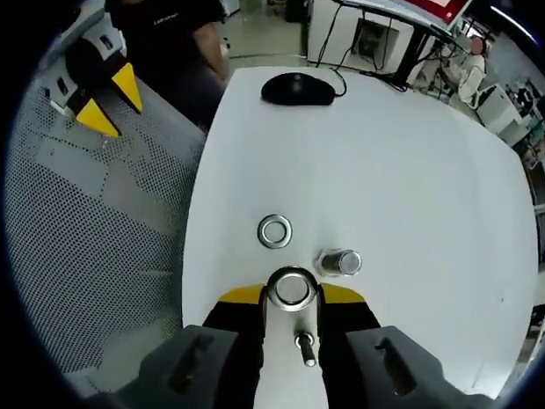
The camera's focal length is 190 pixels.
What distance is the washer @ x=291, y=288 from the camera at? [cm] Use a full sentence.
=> In camera coordinates, the washer @ x=291, y=288 has a depth of 12.3 cm.
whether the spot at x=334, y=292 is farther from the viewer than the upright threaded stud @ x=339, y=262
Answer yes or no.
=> No
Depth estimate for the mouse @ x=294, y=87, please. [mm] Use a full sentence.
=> The mouse @ x=294, y=87 has a depth from the camera of 228 mm.
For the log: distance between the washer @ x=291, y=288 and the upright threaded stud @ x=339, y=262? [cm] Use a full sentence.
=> distance from the washer @ x=291, y=288 to the upright threaded stud @ x=339, y=262 is roughly 3.9 cm
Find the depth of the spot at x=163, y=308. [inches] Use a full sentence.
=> The distance from the camera to the spot at x=163, y=308 is 7.3 in.
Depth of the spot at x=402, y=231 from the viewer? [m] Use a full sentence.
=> The spot at x=402, y=231 is at a depth of 0.181 m.
